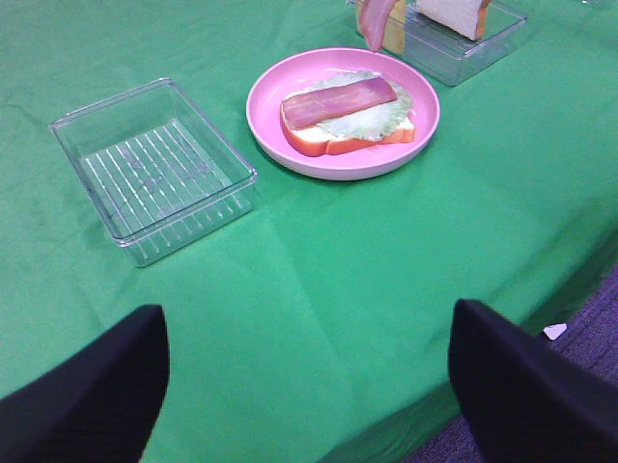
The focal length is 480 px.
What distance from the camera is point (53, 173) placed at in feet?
1.658

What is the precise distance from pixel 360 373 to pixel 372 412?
0.028m

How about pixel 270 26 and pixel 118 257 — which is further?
pixel 270 26

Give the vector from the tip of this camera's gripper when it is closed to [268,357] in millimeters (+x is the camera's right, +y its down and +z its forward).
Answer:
(-29, 83, 250)

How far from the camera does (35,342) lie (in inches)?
15.05

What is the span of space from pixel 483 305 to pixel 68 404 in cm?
8.9

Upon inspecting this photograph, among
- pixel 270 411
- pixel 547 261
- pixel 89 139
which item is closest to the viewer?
pixel 270 411

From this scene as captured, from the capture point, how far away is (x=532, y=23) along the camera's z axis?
0.679 metres

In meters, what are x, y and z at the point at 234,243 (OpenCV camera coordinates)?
(-0.067, 0.031, 0.441)

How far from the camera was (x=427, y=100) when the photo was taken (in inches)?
20.86

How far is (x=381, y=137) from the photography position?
49.8cm

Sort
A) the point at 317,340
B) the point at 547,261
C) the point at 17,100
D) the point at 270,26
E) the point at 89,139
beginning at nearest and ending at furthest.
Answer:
the point at 317,340
the point at 547,261
the point at 89,139
the point at 17,100
the point at 270,26

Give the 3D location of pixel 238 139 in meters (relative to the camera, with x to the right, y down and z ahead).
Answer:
(-0.077, -0.080, 0.534)

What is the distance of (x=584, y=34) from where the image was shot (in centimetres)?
66.0

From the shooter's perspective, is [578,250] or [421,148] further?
[421,148]

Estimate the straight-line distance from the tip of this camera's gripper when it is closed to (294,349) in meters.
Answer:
0.265

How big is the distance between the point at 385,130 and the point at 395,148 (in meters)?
0.021

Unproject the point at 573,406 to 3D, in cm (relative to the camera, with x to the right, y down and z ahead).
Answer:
(4.0, 3.0, 7.3)

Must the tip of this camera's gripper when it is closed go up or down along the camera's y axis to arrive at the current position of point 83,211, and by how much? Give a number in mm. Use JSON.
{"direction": "up", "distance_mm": 30}

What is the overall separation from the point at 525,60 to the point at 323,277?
422 millimetres

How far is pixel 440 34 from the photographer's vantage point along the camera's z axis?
66.4 cm

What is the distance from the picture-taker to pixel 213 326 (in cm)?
38.8

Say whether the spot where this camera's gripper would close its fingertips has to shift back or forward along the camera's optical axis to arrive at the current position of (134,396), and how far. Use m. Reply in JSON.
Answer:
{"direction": "back", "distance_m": 0.022}

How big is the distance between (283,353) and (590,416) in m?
0.319

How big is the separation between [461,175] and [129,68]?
441 millimetres

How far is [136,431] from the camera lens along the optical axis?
3.96 inches

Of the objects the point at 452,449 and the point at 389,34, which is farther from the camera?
the point at 452,449
